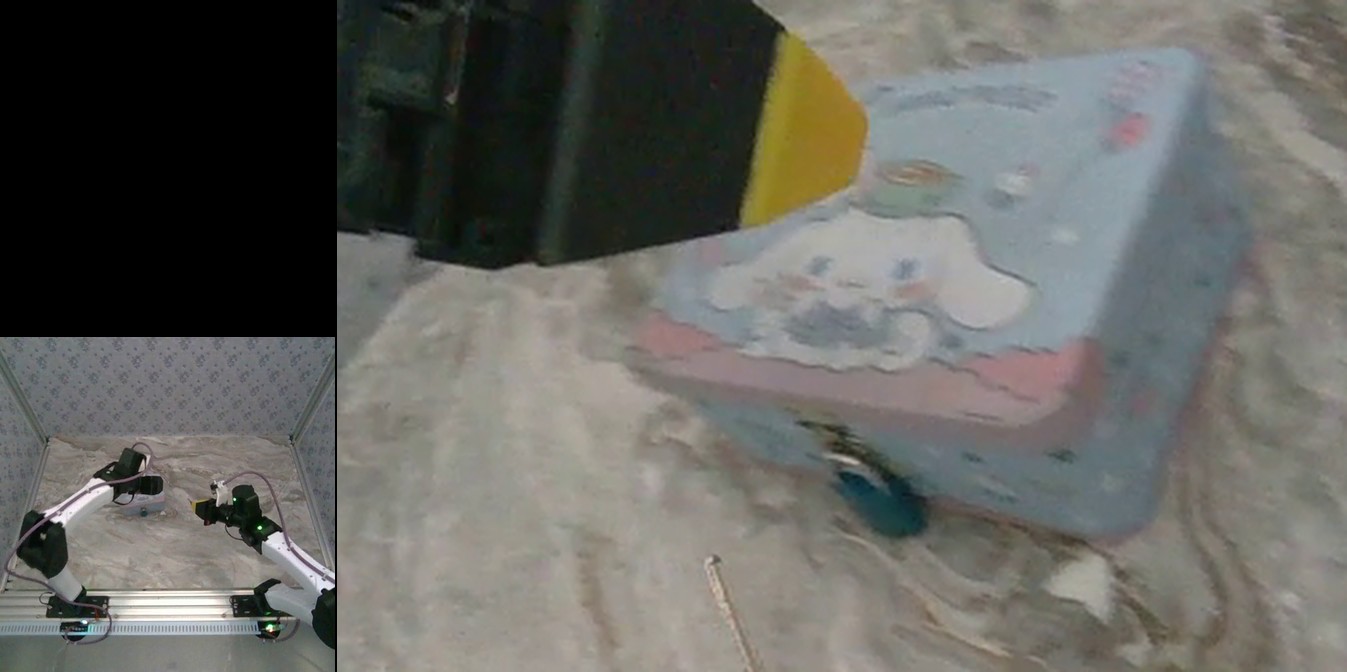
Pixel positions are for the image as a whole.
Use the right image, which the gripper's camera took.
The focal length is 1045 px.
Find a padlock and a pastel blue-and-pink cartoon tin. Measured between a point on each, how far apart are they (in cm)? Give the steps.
Padlock: at (884, 497), depth ≈ 33.8 cm
Pastel blue-and-pink cartoon tin: at (1019, 327), depth ≈ 27.3 cm
Offset across the image ≈ 5.8 cm
Depth offset = 33.8 - 27.3 = 6.5 cm
Distance = √(offset across the image² + depth offset²) = √(5.8² + 6.5²) = 8.7 cm
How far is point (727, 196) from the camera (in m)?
0.18
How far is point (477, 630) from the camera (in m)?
0.45
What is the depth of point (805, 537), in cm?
37.8
